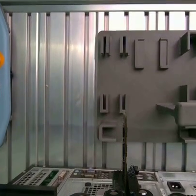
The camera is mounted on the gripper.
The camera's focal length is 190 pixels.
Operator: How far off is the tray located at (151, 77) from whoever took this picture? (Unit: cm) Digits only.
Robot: 36.0
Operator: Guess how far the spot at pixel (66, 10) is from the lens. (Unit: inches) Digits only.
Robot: 15.2
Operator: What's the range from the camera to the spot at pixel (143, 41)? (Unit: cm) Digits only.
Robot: 35.3
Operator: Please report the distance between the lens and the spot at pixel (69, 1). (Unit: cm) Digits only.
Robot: 38.5
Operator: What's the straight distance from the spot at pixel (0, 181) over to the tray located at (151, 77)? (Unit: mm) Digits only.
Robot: 375
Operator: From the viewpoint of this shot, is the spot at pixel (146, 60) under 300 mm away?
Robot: no
